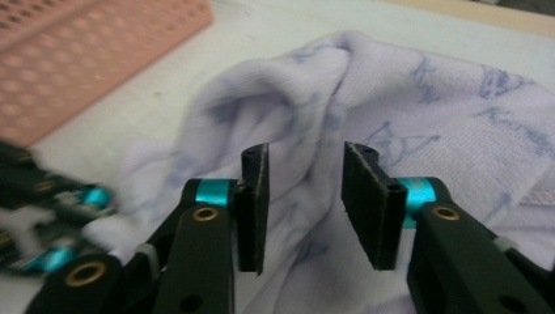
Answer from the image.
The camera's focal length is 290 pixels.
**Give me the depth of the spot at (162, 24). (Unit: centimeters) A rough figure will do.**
31

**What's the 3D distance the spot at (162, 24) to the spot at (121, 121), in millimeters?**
119

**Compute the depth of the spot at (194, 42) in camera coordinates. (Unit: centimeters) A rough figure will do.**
33

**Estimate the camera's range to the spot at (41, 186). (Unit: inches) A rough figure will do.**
6

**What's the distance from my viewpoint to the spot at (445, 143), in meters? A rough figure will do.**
0.12

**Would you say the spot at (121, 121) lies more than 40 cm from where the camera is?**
No.

